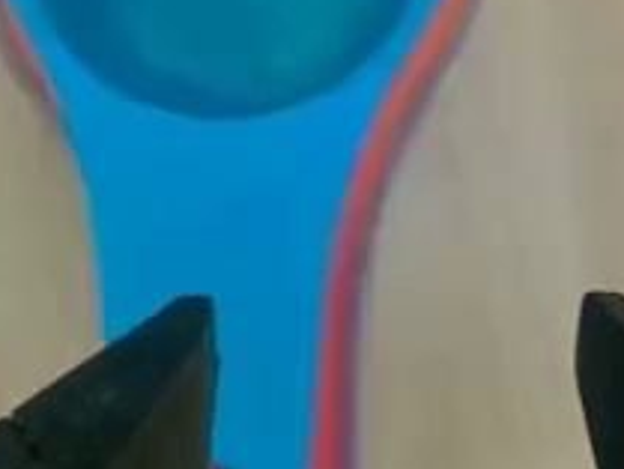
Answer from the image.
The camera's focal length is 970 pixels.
For this image, determine the depth of the spot at pixel column 476, row 132. I need it in inches.
roughly 8.0 in
What depth would a depth sensor at the camera report for the spot at pixel column 398, row 243? I need it in inches.
roughly 8.0 in
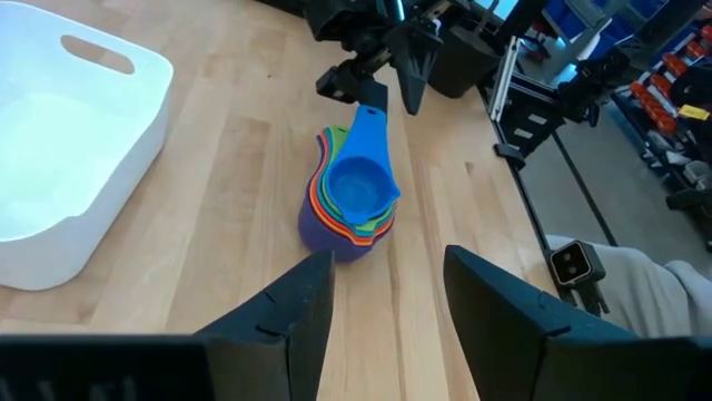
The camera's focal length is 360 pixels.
For this image, determine the depth of the spot at pixel column 197, row 159. I need it in inches.
roughly 14.1 in
What depth would a depth sensor at the camera report for the spot at pixel column 633, row 215? I need it in inches.
roughly 93.8 in
